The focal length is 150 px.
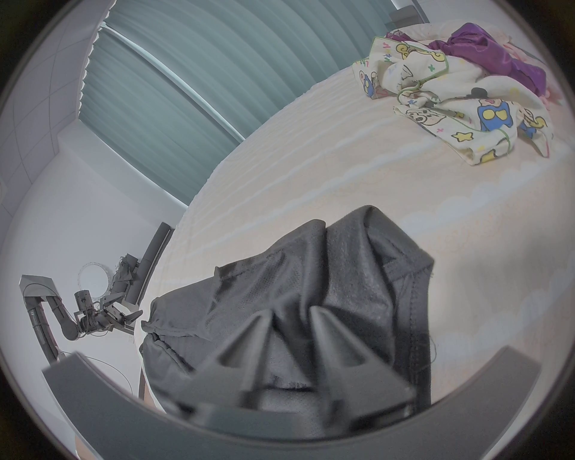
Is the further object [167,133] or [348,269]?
[167,133]

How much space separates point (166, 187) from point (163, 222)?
0.548 metres

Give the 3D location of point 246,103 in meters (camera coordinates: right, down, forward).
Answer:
(-0.373, -1.149, 1.145)

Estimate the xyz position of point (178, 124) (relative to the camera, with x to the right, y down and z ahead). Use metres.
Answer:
(-1.182, -1.153, 1.269)

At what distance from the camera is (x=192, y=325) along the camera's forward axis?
19.5 centimetres

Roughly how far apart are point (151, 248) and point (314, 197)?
96.08 inches

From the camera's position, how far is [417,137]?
0.112 meters

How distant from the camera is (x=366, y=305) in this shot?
0.084 m

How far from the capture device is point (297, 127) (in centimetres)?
37.4

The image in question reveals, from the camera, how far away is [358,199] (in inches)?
5.00

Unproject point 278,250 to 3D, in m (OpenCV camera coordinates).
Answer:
(-0.008, 0.019, 0.150)

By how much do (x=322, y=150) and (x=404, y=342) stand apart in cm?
23.5

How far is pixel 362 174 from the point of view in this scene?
0.453ft

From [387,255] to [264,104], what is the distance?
5.180 ft

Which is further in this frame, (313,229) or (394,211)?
(313,229)

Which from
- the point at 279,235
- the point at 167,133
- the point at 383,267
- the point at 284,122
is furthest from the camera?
the point at 167,133

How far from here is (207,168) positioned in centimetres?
176.4

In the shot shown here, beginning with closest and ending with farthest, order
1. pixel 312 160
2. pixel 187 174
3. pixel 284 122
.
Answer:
pixel 312 160, pixel 284 122, pixel 187 174

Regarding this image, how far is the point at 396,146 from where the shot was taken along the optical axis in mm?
125

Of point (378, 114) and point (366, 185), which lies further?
point (378, 114)

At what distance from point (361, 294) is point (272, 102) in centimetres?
157.3

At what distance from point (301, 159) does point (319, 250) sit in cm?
18.1

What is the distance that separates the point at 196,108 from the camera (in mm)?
1160
